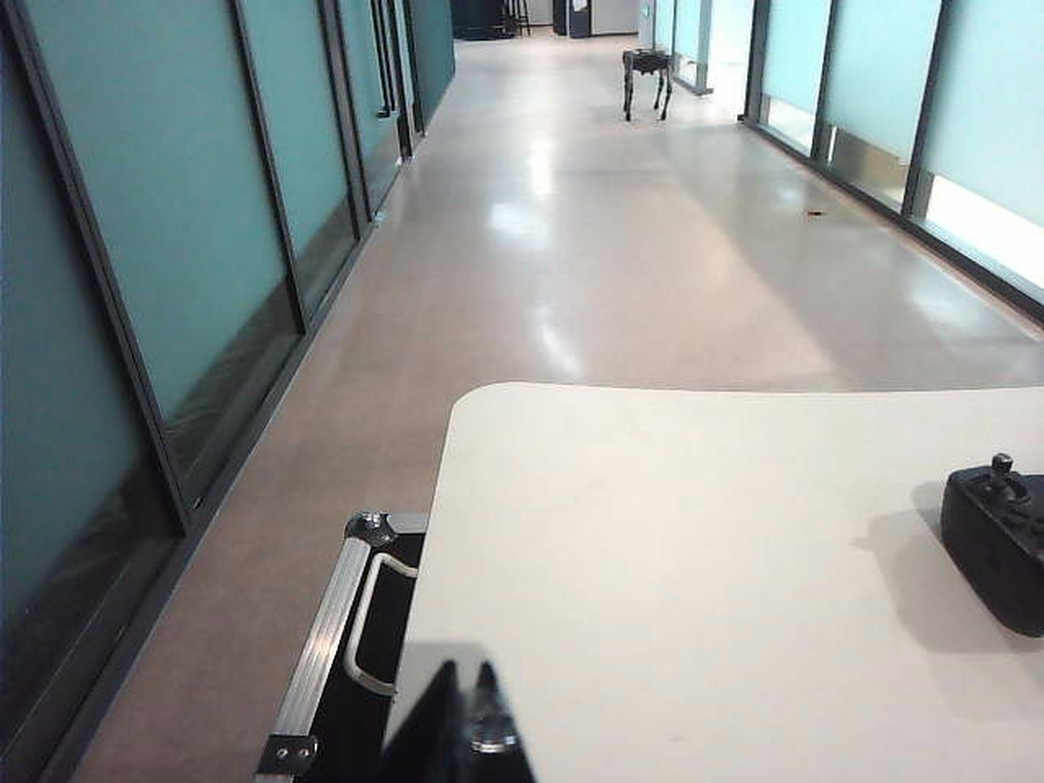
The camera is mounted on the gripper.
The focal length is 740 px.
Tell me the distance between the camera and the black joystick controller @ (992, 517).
38.6cm

